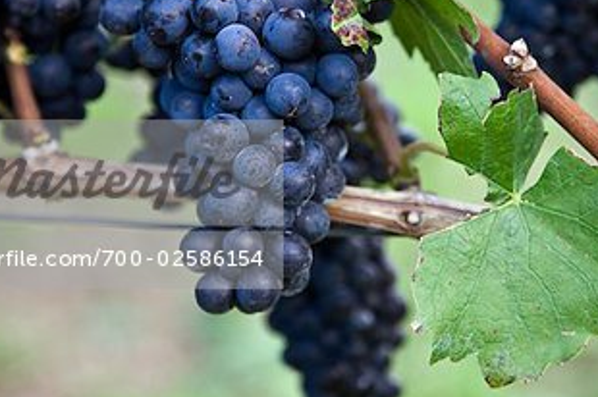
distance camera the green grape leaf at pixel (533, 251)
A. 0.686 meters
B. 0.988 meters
A. 0.686 meters
